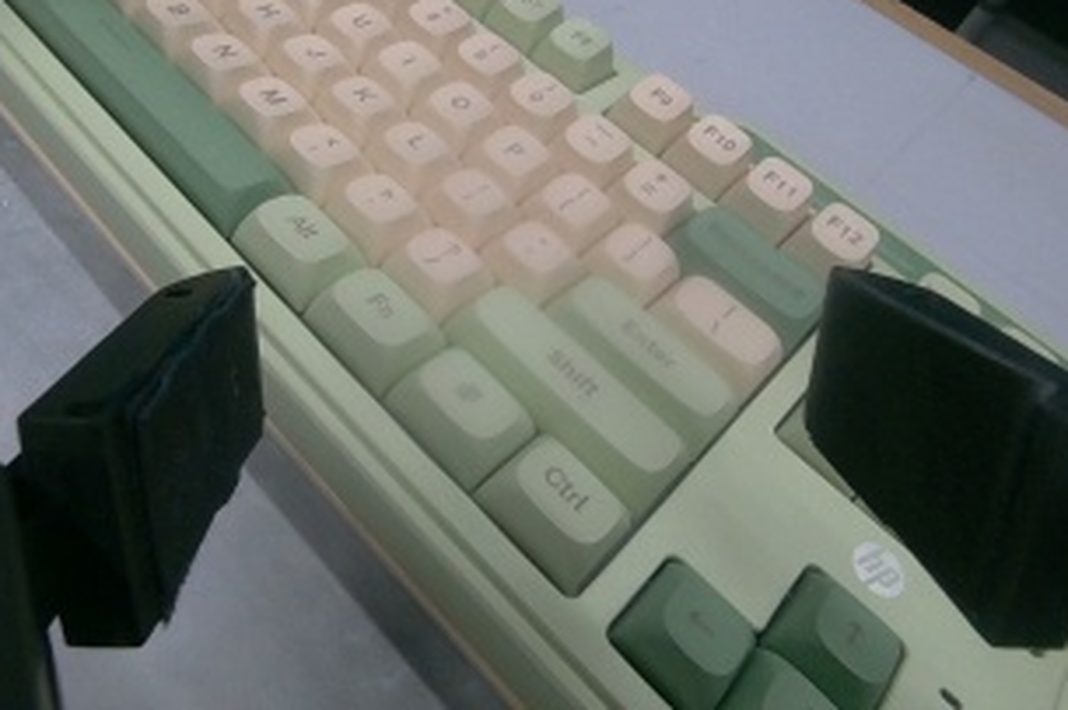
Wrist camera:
In this picture, the Ctrl key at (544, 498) is positioned, with respect to the green space bar, to the right.
To reach the keyboard at (323, 106), the Ctrl key would have to move horizontally in the image, toward the left.
In this shot, the vertical image direction of the keyboard at (323, 106) with respect to the Ctrl key is up.
The way the green space bar must go, vertically in the frame, to land at the Ctrl key is down.
